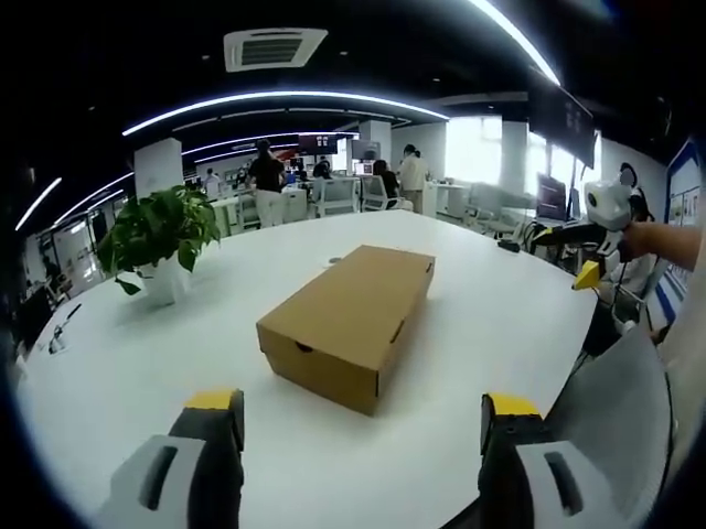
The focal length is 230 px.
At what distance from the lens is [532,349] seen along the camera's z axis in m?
0.318

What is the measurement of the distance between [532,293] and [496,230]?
8.323 ft

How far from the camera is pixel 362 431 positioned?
0.227 m

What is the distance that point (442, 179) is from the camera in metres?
4.756

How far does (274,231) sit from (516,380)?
1006mm

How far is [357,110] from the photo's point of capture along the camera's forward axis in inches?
168.42

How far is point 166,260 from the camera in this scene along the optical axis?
1.304ft

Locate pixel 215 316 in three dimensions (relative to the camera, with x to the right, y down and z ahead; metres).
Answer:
(-0.310, 0.061, 0.413)

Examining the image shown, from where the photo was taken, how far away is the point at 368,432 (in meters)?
0.225

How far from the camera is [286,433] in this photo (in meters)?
0.218

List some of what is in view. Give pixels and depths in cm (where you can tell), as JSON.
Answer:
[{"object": "closed brown cardboard shoe box", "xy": [348, 320], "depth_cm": 26.0}, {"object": "grey chair", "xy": [612, 409]}, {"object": "round white table", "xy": [132, 364]}, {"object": "potted green plant", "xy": [160, 237]}]

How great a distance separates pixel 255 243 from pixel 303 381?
2.395 ft

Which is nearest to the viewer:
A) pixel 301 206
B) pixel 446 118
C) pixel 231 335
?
pixel 231 335

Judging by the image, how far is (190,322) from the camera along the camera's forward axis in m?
0.391

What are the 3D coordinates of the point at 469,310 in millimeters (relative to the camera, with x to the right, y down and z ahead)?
(211, 45, 432)

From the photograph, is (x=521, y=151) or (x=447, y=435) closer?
(x=447, y=435)

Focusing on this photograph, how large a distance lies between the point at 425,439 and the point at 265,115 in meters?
5.949

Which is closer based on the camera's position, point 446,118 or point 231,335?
point 231,335
